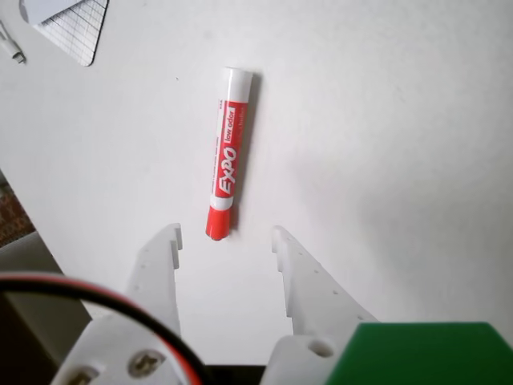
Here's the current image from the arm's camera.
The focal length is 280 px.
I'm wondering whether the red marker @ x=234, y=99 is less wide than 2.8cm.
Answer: Yes
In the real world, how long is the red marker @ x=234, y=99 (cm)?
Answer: 12.1cm
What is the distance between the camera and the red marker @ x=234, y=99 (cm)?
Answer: 17.0cm
